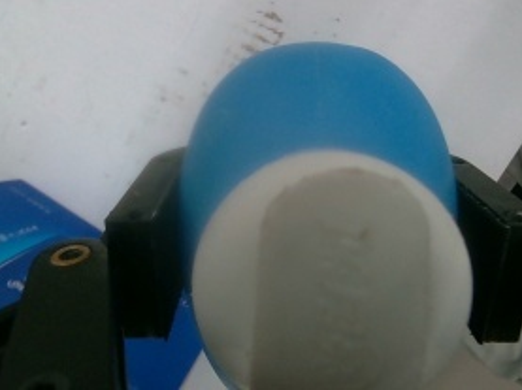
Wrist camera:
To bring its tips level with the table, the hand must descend 10 inches.
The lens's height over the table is 15 inches.
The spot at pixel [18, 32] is 0 inches above the table.
